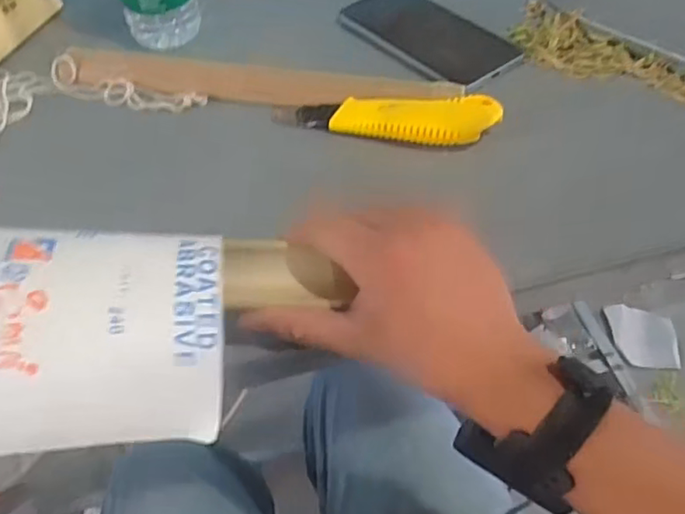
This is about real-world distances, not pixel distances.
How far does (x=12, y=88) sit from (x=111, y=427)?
374 mm

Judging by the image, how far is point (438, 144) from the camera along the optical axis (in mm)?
431

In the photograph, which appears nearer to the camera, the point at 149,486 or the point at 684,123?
the point at 684,123

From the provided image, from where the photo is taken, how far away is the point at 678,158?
0.417 meters

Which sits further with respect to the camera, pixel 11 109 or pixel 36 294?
pixel 11 109

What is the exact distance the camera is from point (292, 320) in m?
0.321

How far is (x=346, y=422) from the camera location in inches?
23.89

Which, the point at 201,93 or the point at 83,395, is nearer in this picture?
the point at 83,395

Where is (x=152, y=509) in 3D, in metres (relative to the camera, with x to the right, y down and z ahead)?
(-0.174, 0.232, 0.564)

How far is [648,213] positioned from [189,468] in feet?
1.545

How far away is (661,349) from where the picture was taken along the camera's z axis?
1225 mm

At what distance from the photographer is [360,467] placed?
22.64 inches

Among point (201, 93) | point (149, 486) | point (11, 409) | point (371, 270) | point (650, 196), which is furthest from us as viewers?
point (149, 486)

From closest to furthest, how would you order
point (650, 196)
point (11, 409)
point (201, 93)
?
point (11, 409)
point (650, 196)
point (201, 93)

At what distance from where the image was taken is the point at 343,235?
0.997 feet

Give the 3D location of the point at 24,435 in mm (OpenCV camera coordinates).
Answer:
(-133, 75, 258)

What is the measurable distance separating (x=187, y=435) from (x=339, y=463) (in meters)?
0.352

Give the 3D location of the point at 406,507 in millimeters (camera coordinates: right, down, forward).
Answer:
(55, 217, 532)

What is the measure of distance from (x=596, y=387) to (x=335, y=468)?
1.200 ft

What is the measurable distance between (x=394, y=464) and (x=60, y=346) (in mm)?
369

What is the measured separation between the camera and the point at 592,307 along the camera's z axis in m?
1.293

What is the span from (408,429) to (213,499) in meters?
0.201

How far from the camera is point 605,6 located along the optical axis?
64.5 cm
